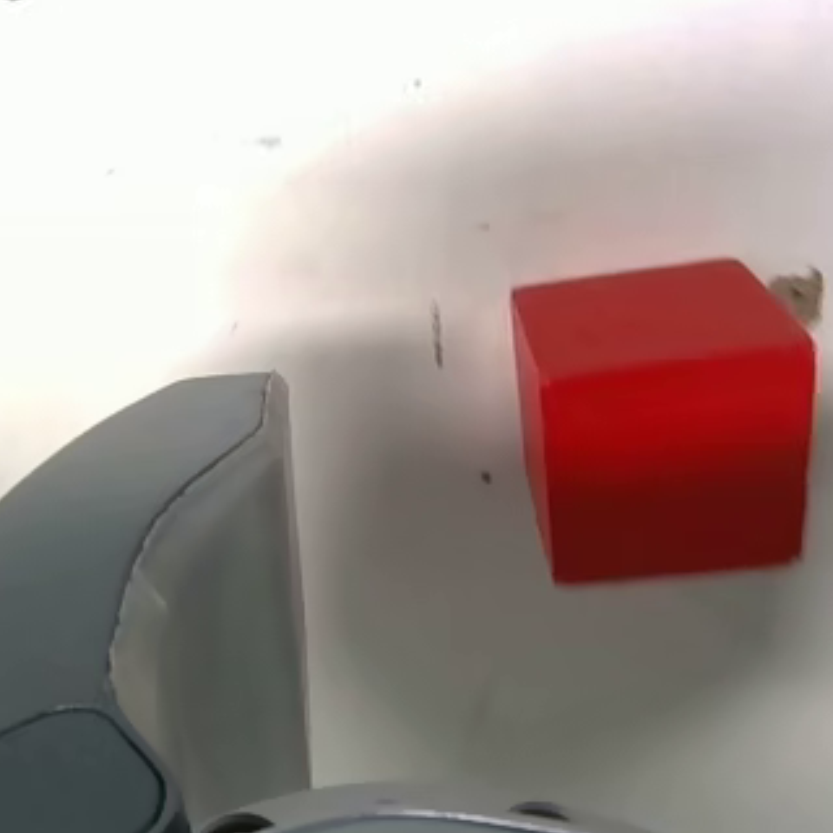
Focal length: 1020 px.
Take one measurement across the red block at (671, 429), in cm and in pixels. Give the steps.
Actual size ≈ 5.3 cm
Edge pixels: (657, 269), (684, 572)
Apparent size = √((684 - 657)² + (572 - 269)²) = 304 px
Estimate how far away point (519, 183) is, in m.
0.178
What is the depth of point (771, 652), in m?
0.222
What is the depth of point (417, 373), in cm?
19.7
